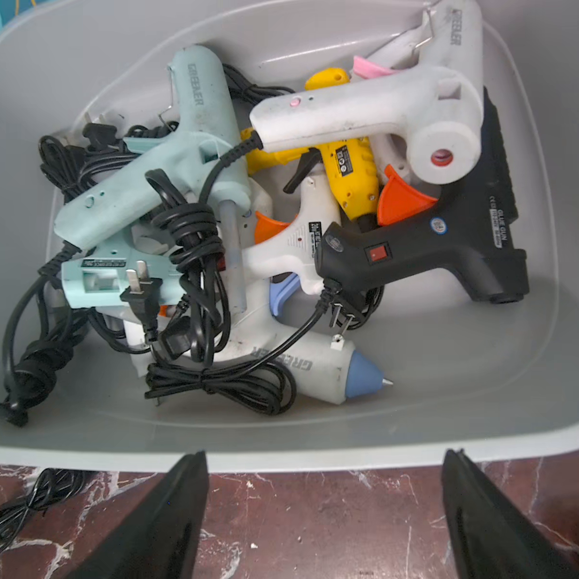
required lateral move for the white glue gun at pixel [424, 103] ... right
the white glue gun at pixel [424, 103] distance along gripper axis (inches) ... 6
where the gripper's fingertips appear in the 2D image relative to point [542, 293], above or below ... below
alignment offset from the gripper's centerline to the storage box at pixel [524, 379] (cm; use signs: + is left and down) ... [-13, 6]
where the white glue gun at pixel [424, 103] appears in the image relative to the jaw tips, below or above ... above
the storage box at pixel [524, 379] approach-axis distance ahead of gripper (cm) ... 10
